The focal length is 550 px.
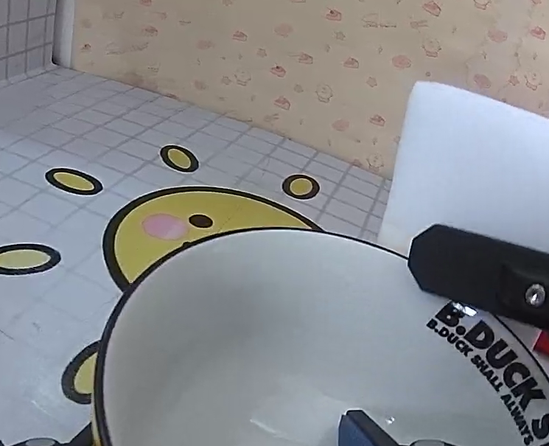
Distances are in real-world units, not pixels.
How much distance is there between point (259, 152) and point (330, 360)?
23.1 centimetres

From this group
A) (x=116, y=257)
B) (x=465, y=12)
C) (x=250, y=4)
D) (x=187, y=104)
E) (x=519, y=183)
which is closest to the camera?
(x=519, y=183)

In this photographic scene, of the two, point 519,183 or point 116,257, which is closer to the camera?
point 519,183

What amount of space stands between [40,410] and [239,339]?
0.076m

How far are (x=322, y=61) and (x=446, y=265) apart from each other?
0.255 meters

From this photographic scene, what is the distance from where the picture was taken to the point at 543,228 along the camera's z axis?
13.2 cm

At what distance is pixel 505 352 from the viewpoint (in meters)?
0.137

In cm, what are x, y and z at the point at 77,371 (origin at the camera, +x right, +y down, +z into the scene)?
(-6.8, 5.0, 17.5)

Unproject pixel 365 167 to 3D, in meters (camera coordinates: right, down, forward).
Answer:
(0.065, -0.040, 0.389)

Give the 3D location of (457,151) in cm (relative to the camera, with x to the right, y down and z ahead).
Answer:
(4.9, -2.0, 14.1)

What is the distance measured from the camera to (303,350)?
0.472 feet

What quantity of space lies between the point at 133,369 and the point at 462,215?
93 mm

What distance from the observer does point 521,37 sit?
308 millimetres

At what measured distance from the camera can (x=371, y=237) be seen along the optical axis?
30.7 centimetres

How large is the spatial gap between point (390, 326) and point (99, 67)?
359 millimetres

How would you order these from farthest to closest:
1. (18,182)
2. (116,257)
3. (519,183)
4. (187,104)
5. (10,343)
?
(187,104)
(18,182)
(116,257)
(10,343)
(519,183)

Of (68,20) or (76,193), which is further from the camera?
(68,20)

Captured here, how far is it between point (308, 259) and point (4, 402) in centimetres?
10.7

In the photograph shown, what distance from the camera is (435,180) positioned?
14.5 centimetres

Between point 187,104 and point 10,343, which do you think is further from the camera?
point 187,104

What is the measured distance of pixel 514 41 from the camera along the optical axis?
0.310 meters

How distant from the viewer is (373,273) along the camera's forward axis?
0.147 metres

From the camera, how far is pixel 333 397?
147 mm
